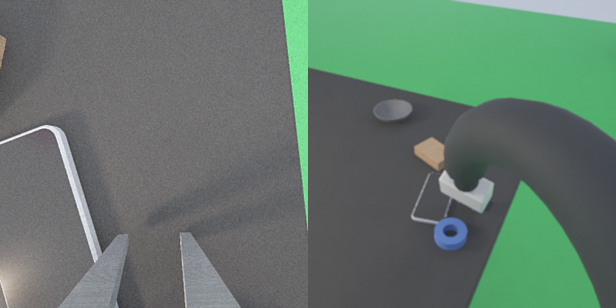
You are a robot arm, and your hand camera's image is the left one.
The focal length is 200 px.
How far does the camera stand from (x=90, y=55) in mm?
128

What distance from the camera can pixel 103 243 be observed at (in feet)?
0.425

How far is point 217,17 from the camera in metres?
0.110

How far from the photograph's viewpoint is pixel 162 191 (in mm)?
120

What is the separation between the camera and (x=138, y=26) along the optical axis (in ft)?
0.396

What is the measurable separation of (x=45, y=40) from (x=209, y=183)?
13.8 cm

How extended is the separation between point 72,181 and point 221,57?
0.114 metres

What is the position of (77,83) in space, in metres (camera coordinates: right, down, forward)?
(-0.048, -0.044, 0.131)

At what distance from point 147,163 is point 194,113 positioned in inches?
1.60

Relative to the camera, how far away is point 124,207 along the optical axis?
126 millimetres

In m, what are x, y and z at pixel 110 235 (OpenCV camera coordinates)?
(-0.026, 0.051, 0.128)

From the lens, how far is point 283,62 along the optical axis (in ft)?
0.335

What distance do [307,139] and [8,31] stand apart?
1021 millimetres

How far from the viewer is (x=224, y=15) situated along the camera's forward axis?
0.357 feet

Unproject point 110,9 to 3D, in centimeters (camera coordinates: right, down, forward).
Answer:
(-2.6, -8.8, 12.5)

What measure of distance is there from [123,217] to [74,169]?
43 millimetres

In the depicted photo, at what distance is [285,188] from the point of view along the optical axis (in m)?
0.103
